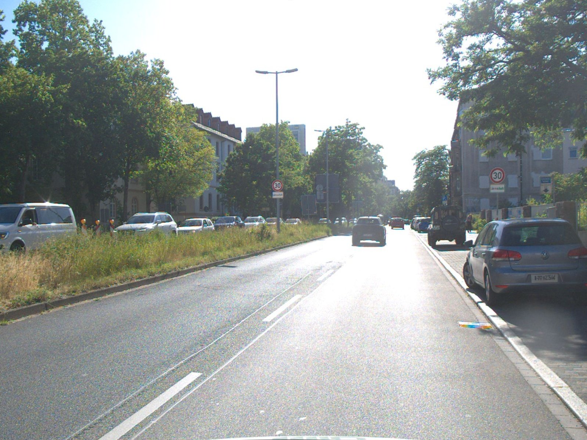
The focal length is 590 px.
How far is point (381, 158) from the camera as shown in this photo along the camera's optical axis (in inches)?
2577

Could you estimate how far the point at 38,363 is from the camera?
6091mm

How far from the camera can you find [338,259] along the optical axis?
20955 millimetres

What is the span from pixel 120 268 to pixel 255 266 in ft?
19.7

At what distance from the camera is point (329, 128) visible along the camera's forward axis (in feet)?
219

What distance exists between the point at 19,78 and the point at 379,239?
23.8m

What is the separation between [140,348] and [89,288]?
4709 millimetres

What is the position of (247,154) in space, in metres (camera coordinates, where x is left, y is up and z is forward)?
(5.87, 7.97, 75.92)

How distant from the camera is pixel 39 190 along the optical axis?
5033cm

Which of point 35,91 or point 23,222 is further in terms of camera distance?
point 35,91

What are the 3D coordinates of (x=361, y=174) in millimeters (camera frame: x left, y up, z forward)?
(-8771, 5574, 76721)

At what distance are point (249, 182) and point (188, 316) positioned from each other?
65.3m

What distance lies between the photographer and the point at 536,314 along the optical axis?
376 inches

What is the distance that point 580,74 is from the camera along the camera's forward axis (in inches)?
587

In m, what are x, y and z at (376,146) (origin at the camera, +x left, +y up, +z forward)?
(-9.30, 7.77, 65.97)

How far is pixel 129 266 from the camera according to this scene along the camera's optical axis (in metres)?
13.6

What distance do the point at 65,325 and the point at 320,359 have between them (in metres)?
4.06

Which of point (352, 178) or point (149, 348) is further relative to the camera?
point (352, 178)

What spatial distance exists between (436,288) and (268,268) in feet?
18.3

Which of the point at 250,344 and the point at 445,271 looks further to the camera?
the point at 445,271

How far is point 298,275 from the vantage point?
15.5m

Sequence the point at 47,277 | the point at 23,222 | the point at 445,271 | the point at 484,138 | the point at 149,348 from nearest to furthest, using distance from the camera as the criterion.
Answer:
the point at 149,348 < the point at 47,277 < the point at 484,138 < the point at 445,271 < the point at 23,222

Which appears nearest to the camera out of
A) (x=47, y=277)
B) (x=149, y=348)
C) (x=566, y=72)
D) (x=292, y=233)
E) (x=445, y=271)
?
(x=149, y=348)
